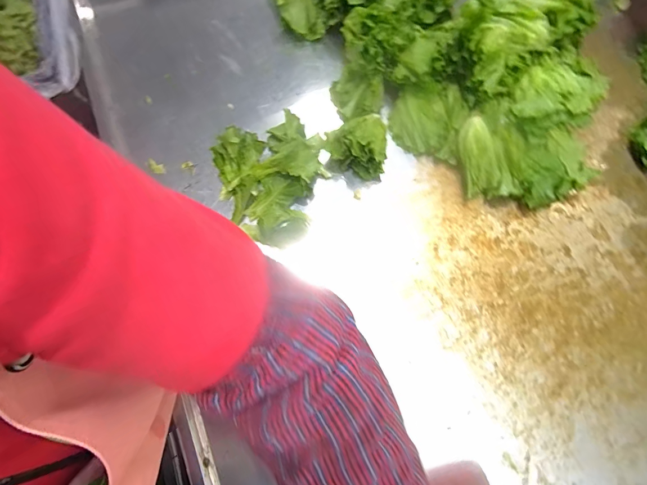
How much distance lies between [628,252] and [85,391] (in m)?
0.692

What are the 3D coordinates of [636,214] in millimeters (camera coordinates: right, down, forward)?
(494, -45, 551)

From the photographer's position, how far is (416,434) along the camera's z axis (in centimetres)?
47.9

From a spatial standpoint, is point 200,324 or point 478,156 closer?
point 200,324

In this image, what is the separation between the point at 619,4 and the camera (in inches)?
25.09

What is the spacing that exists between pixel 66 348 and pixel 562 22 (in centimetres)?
68.2

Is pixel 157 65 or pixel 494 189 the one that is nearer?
pixel 494 189

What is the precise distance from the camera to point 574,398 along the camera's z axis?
1.605ft

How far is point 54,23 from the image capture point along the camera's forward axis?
23.26 inches

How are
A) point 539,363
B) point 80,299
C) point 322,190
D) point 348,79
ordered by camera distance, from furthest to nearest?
point 322,190 → point 348,79 → point 539,363 → point 80,299

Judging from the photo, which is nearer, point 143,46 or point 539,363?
point 539,363

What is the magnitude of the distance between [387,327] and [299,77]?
0.446 metres

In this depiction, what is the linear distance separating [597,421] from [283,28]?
0.790 metres

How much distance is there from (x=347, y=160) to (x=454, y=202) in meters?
0.182

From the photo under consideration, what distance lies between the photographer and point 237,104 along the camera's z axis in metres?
0.592

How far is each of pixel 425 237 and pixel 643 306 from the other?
1.088 feet

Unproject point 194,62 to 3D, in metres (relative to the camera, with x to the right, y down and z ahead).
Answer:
(-0.227, -0.316, 0.613)

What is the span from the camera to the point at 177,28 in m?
0.633

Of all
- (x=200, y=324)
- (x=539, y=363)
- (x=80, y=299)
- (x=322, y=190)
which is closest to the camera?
(x=80, y=299)

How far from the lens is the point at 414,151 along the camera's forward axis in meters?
0.571

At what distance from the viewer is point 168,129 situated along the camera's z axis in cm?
57.3

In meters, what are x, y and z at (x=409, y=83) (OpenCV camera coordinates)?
(0.135, -0.248, 0.546)

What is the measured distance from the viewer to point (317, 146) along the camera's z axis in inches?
20.39
